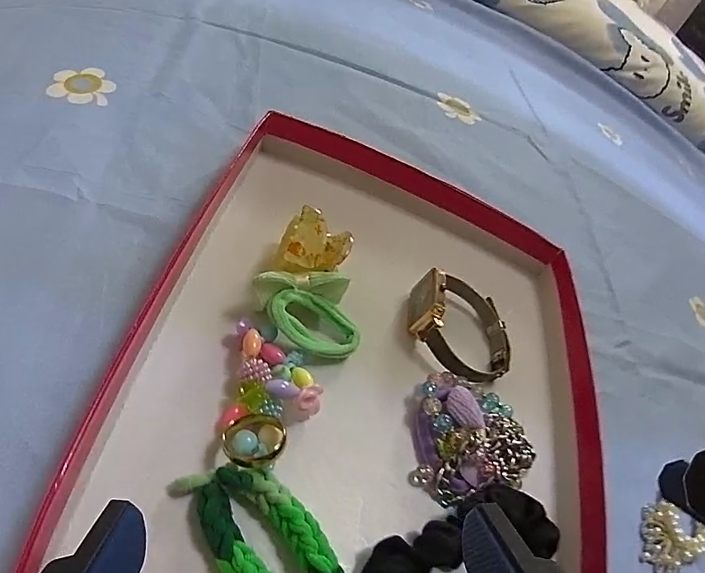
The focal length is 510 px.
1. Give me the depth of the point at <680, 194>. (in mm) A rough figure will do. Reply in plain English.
Estimated at 664 mm.
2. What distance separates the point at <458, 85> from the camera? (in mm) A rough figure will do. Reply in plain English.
Approximately 489 mm.
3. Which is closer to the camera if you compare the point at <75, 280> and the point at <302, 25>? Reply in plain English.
The point at <75, 280> is the nearer one.
